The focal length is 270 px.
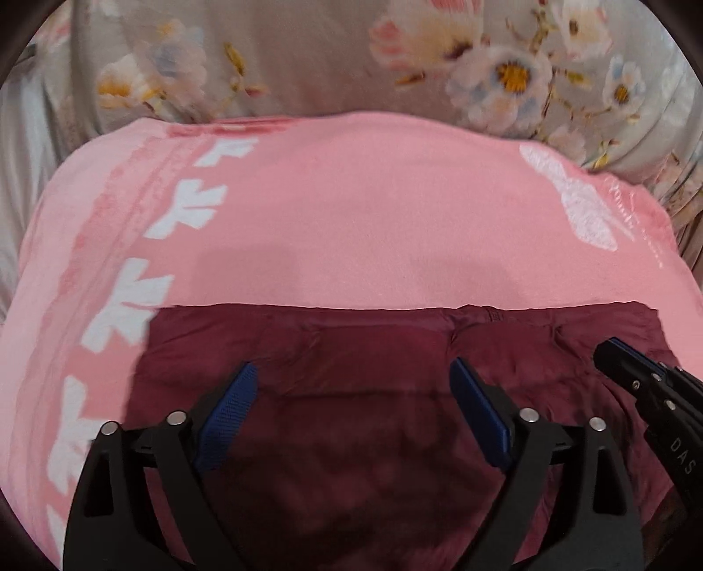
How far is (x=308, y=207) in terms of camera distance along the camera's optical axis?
0.935 ft

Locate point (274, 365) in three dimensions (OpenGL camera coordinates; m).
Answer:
(-0.045, -0.047, -0.151)

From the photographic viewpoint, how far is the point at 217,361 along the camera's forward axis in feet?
0.48

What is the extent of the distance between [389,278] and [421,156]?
213 millimetres

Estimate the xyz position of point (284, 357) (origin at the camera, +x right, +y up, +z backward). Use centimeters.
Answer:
(-4.0, -4.3, -15.5)

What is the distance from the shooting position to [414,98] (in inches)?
14.92

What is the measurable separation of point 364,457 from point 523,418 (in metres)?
0.09

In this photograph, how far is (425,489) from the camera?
0.10m

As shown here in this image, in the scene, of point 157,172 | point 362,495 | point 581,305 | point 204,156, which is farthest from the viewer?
point 204,156

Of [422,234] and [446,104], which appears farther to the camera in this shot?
[446,104]

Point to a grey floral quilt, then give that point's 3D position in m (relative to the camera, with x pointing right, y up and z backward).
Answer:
(307, 57), at (-0.068, 0.352, -0.305)

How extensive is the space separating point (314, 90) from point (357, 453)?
19.03 inches

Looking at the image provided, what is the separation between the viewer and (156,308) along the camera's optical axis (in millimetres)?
199

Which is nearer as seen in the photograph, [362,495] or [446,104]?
[362,495]

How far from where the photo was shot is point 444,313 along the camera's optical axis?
0.18m

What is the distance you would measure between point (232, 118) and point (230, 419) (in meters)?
0.51

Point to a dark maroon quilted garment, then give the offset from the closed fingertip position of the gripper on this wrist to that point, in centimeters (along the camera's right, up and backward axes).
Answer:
[374,395], offset (1.3, -2.6, -1.0)

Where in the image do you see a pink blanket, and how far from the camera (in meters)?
(351, 219), 0.273 meters

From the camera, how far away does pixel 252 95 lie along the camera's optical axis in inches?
14.35

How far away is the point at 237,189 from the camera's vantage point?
0.30m
